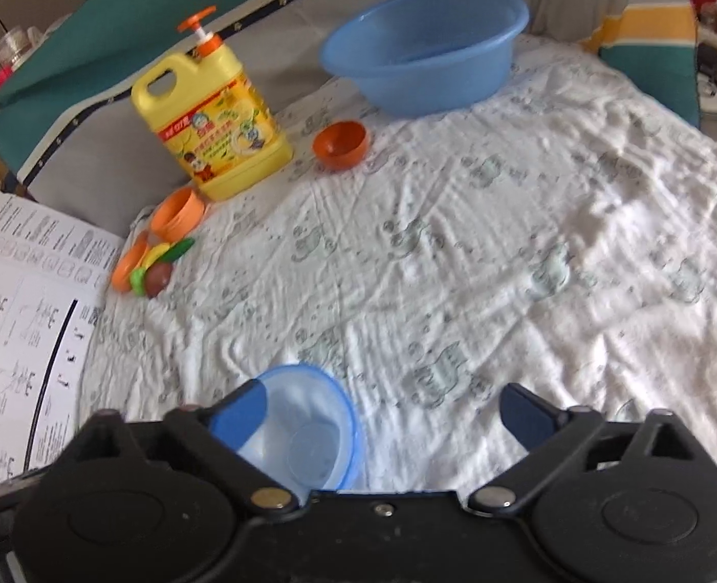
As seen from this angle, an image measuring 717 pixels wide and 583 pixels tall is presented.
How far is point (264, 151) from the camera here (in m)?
0.485

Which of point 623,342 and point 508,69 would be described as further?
point 508,69

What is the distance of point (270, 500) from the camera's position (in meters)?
0.055

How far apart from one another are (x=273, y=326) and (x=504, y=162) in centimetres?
26.6

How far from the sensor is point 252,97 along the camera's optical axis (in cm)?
43.8

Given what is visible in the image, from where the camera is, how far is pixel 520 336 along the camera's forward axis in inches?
9.16

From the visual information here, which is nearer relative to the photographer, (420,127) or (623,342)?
(623,342)

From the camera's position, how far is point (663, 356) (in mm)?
178

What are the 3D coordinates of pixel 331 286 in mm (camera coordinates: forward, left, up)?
(336, 23, 4)

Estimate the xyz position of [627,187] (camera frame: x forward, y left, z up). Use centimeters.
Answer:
(25.0, -22.1, 8.7)

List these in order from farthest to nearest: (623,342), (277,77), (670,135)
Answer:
(277,77) → (670,135) → (623,342)

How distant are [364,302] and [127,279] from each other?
41.1cm

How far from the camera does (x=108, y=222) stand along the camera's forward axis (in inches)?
28.27

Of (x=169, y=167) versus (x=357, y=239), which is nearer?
(x=357, y=239)

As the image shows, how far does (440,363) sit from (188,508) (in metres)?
0.217

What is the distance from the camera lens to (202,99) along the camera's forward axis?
0.411 m

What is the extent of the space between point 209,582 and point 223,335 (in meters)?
0.344

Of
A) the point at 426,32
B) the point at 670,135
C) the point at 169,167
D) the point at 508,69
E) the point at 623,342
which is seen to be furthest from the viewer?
the point at 169,167

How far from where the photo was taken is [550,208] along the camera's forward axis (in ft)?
0.908

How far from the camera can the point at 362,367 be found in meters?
0.276

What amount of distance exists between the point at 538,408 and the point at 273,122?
0.493m

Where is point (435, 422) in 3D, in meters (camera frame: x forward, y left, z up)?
(0.229, -0.048, -0.084)

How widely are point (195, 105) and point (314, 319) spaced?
32.7 cm
